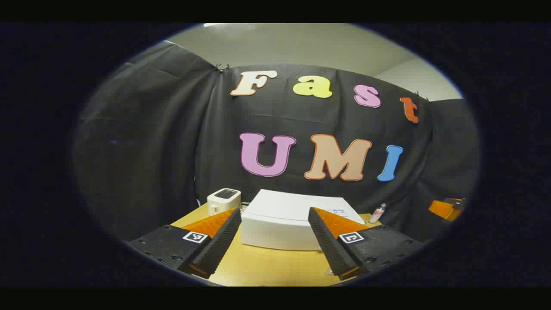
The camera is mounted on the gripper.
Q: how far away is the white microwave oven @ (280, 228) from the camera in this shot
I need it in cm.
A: ~32.1 cm
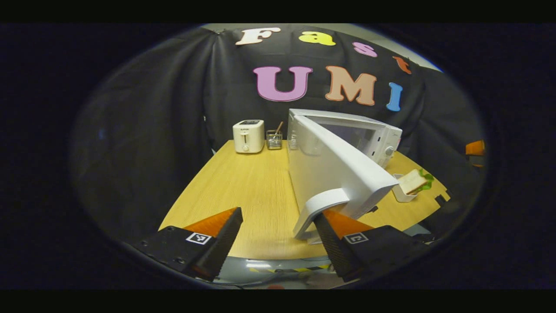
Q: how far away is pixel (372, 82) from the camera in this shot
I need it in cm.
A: ~58.8 cm
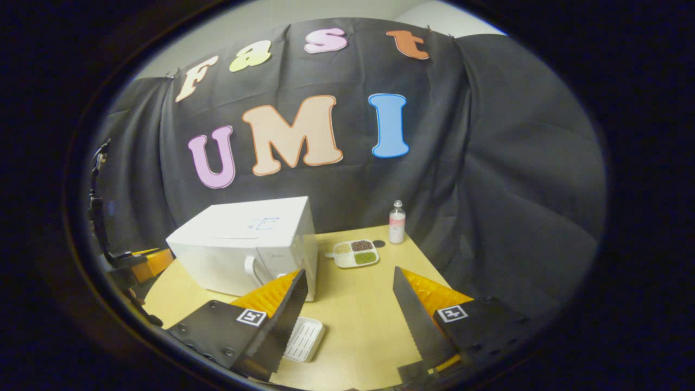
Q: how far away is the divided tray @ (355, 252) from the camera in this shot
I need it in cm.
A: ~61.4 cm
